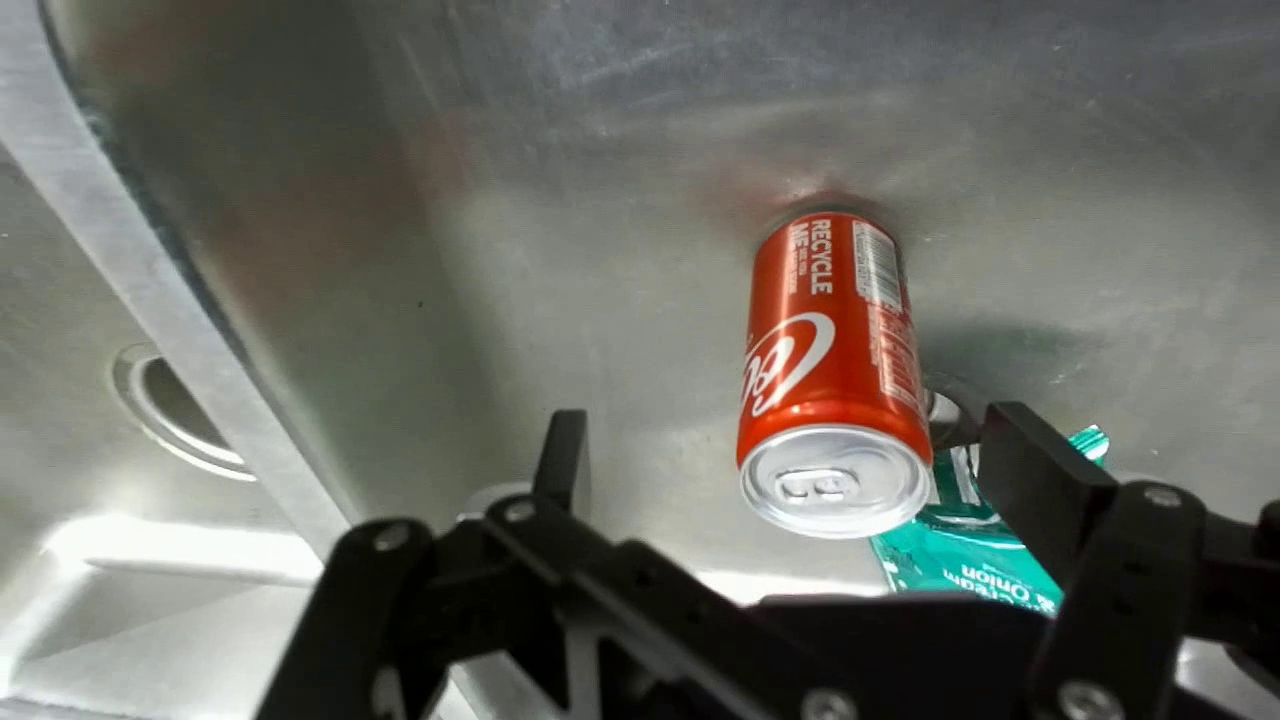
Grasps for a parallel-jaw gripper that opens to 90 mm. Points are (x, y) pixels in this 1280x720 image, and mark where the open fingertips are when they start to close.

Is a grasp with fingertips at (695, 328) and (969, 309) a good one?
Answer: No

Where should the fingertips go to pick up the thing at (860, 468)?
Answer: [[709, 405], [959, 400]]

